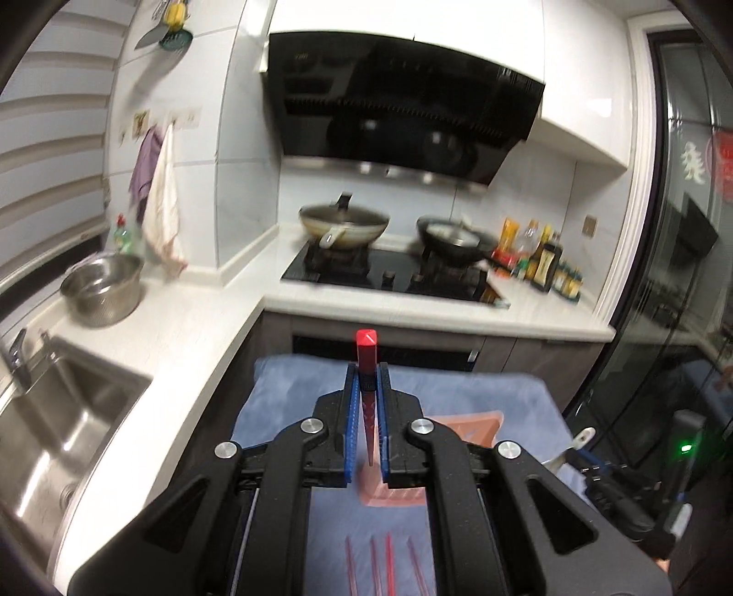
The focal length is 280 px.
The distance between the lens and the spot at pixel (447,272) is 1023 millimetres.
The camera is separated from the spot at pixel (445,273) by 1022 millimetres.
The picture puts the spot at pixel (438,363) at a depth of 870 millimetres.
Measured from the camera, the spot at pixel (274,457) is 60 millimetres away.
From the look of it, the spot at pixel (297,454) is 62 millimetres from the camera.
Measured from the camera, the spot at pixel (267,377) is 550 millimetres away.
